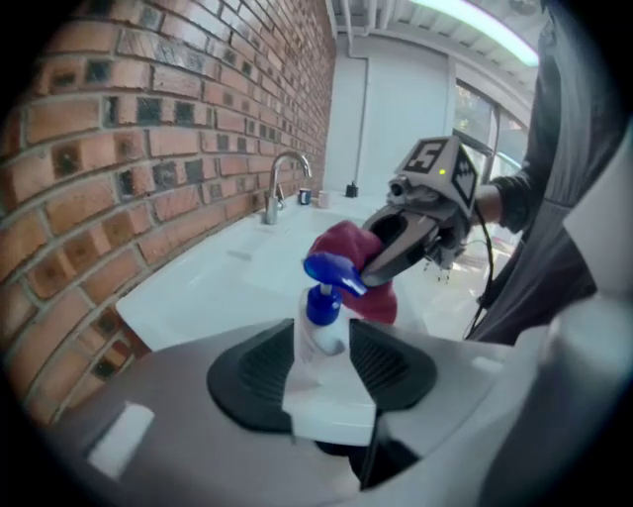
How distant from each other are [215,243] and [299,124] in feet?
2.646

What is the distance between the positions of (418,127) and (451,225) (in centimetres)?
198.5

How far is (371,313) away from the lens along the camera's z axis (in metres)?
0.166

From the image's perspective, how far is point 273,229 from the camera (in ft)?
1.697

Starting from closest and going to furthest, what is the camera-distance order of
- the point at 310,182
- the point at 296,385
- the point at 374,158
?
the point at 296,385 → the point at 310,182 → the point at 374,158

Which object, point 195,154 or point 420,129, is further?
point 420,129

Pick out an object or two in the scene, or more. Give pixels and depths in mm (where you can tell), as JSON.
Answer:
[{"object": "cloth", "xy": [346, 245], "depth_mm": 146}, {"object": "small white soap dispenser", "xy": [320, 335]}]

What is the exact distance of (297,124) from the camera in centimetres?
67.8

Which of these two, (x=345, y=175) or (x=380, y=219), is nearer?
(x=380, y=219)

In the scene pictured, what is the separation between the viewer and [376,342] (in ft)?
0.225

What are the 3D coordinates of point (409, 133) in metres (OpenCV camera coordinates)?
(1.019, -1.306, 1.249)

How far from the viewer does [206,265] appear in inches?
12.17

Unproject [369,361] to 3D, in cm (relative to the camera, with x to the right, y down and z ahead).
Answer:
(3.0, 6.6, 7.4)

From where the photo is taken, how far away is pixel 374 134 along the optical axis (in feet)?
4.362

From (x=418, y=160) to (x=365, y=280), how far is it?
153 millimetres

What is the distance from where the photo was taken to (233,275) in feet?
1.026

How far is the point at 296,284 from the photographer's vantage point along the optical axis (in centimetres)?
36.1

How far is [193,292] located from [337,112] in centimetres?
195.5
